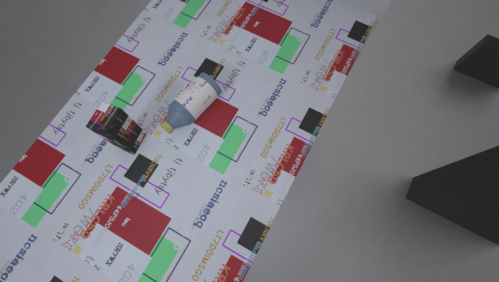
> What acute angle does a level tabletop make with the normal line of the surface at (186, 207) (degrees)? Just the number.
90
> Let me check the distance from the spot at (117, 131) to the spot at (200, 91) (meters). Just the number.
0.19
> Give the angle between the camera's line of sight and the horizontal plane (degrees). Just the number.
72
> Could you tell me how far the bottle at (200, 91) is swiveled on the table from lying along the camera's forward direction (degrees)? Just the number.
42
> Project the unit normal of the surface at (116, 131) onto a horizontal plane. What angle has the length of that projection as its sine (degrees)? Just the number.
90
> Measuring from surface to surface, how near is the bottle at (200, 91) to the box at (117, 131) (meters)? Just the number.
0.04
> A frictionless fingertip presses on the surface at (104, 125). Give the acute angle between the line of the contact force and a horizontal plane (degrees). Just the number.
90
